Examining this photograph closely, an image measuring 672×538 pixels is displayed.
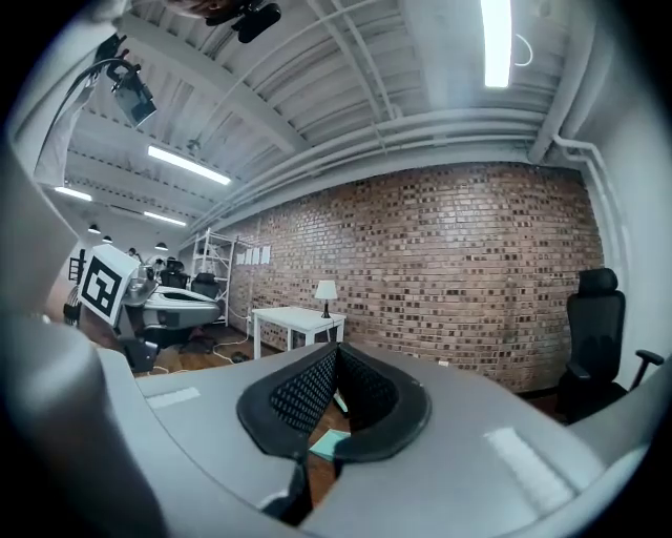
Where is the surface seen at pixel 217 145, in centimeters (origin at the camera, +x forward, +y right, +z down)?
(164.7, -177.3, -174.4)

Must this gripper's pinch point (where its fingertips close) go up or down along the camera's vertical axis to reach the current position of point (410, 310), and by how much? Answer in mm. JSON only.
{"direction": "down", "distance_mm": 372}

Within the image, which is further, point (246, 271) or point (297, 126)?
point (246, 271)

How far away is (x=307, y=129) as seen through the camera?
162.5 centimetres

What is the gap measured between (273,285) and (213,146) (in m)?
2.315

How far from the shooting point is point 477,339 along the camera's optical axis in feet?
3.369

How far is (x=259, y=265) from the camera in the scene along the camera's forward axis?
2.433m

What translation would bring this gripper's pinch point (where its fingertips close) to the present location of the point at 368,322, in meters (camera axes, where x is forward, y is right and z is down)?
(1.413, 0.301, 0.527)

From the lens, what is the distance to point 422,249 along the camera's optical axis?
4.480 ft

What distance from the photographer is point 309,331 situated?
112.2 cm

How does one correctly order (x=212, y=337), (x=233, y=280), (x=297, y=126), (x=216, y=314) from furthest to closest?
1. (x=233, y=280)
2. (x=212, y=337)
3. (x=297, y=126)
4. (x=216, y=314)

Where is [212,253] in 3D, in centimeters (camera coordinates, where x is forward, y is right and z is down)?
(280.3, -265.0, -22.3)

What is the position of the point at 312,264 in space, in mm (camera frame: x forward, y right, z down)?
(1931, -326, -1)

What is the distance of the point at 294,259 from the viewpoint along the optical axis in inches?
82.09

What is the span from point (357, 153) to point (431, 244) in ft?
4.232

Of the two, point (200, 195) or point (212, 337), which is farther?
point (200, 195)

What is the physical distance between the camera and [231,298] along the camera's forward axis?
280.2 cm

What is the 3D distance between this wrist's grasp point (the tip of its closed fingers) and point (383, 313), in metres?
1.484

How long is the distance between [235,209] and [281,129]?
2400 millimetres

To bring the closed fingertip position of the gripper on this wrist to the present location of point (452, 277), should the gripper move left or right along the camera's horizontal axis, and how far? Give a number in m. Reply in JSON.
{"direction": "right", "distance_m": 1.003}

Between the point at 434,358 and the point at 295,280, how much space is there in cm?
178.4

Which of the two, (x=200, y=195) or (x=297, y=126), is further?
(x=200, y=195)

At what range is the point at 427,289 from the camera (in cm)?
130.3

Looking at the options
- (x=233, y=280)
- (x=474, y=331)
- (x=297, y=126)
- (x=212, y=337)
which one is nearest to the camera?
(x=474, y=331)

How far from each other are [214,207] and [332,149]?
2695 millimetres

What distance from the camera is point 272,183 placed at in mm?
2041

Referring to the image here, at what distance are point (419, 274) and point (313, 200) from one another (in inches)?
64.47
